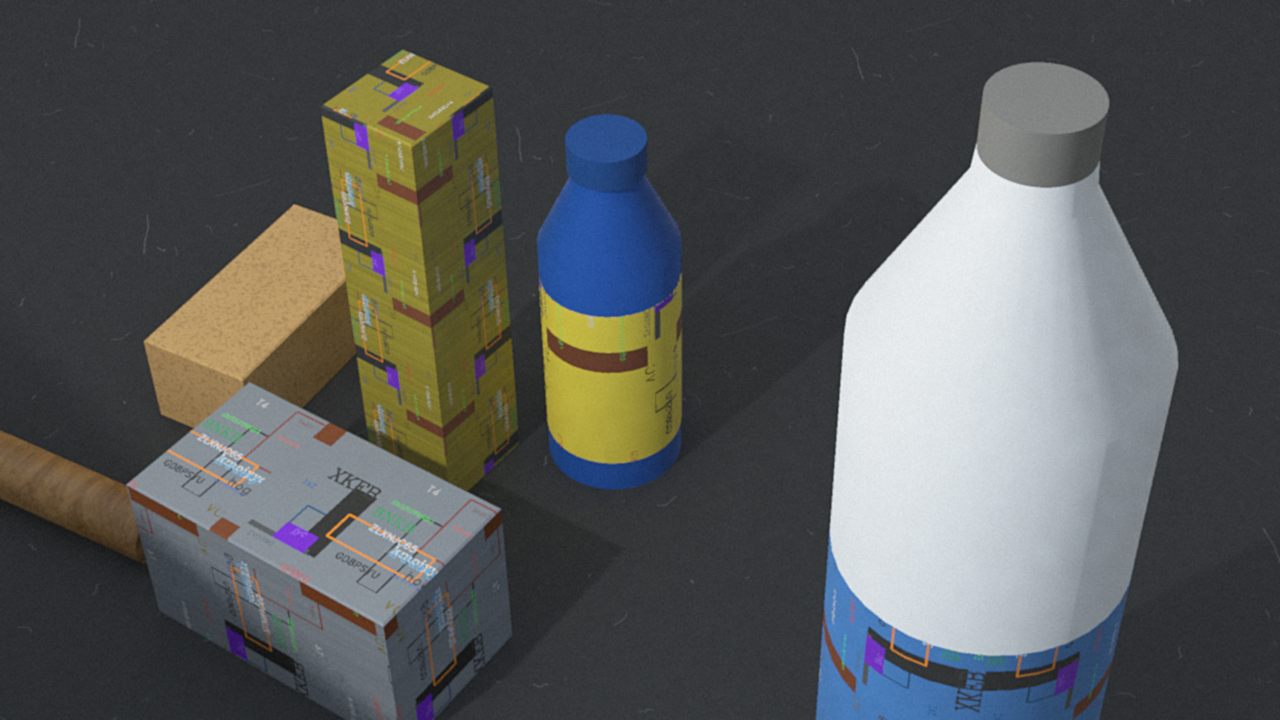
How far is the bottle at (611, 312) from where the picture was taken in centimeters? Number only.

75.8

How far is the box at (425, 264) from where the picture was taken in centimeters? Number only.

73.0

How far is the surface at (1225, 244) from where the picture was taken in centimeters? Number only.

93.4

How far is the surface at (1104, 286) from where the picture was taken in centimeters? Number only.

50.0

